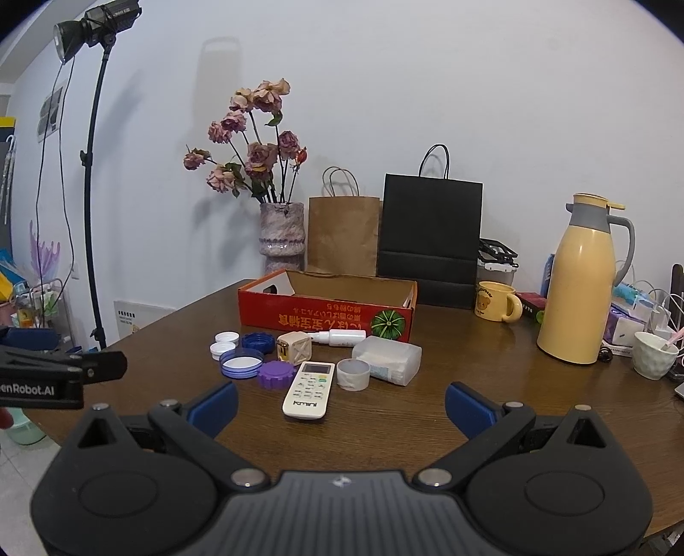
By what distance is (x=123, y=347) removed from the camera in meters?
0.475

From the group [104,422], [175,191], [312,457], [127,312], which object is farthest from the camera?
[127,312]

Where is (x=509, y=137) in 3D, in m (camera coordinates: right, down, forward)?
(0.483, -0.500, 0.736)

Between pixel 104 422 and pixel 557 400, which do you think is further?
pixel 557 400

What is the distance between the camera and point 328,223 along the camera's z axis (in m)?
0.874

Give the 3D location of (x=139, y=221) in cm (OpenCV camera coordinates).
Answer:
(-83.6, -35.6, 107.3)

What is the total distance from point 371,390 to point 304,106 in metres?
0.858

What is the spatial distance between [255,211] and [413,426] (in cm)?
85.1

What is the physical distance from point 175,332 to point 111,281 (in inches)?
39.67

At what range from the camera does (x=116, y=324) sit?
4.121ft

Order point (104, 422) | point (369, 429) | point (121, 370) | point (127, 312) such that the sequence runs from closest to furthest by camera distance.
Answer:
1. point (104, 422)
2. point (121, 370)
3. point (369, 429)
4. point (127, 312)

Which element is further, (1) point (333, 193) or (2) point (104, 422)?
(1) point (333, 193)

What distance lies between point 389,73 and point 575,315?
32.27 inches

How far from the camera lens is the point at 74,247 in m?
1.210

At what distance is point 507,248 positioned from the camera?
79.5cm

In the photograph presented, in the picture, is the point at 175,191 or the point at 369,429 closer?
the point at 369,429

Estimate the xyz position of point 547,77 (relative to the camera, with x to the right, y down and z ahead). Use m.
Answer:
(0.638, -0.724, 0.634)

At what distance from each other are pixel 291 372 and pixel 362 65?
900 millimetres

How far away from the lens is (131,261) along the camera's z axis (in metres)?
1.135

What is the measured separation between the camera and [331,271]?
89.4cm

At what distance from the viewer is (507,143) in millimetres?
743

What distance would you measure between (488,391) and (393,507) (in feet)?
1.371

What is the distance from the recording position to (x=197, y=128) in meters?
0.912
